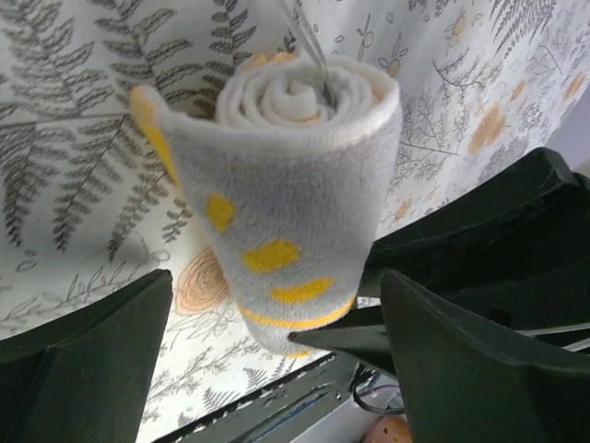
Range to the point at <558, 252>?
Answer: 0.154 meters
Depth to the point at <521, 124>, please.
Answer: 0.445 meters
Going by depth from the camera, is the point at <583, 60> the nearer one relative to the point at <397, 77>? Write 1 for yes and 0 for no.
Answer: 0
